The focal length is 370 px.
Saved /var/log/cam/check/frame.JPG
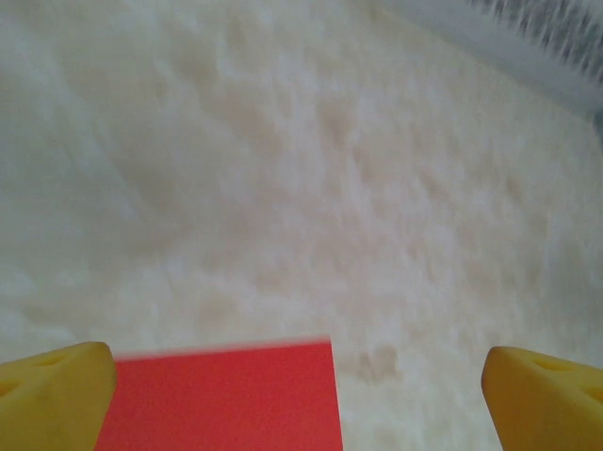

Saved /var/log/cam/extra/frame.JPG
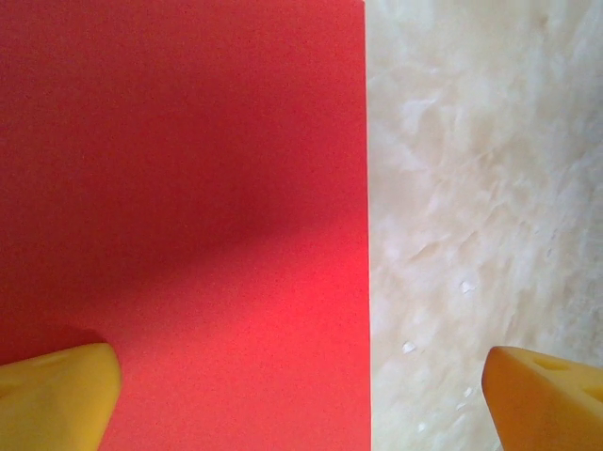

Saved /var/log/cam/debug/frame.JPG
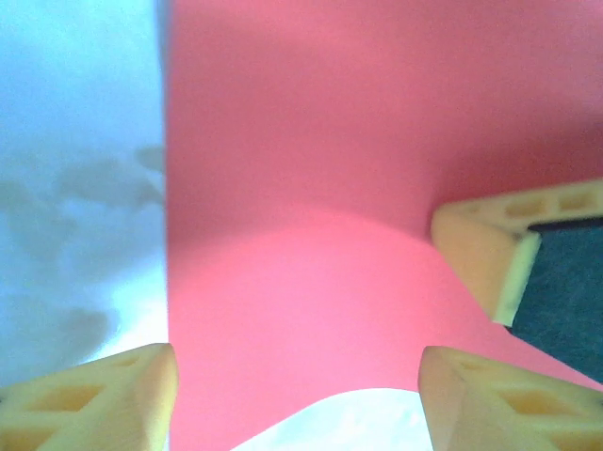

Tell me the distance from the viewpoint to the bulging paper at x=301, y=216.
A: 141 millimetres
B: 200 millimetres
A: 141 millimetres

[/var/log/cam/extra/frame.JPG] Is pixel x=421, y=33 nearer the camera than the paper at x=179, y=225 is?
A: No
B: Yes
A: No

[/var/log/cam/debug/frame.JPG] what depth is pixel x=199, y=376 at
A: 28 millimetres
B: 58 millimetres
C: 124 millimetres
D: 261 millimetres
C: 124 millimetres

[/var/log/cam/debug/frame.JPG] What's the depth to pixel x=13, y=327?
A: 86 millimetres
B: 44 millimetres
A: 86 millimetres

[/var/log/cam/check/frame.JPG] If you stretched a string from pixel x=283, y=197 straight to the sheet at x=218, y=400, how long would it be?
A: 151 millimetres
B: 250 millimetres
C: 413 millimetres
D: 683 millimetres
A: 151 millimetres

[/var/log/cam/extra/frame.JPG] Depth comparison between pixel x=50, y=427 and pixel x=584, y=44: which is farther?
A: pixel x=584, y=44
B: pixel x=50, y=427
A: pixel x=584, y=44

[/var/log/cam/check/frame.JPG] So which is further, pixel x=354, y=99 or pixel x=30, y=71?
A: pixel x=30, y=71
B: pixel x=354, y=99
B: pixel x=354, y=99

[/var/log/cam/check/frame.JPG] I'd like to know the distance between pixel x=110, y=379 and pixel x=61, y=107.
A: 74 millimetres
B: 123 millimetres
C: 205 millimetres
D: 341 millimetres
C: 205 millimetres

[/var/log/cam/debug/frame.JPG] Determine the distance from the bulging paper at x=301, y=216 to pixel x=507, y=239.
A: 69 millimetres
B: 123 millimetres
A: 69 millimetres

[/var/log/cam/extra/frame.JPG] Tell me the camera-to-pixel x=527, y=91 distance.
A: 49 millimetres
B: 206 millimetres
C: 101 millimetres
B: 206 millimetres

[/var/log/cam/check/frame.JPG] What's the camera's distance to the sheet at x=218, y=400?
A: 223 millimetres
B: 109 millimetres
A: 223 millimetres

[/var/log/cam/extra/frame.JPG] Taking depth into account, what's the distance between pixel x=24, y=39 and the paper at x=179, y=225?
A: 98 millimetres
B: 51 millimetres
B: 51 millimetres

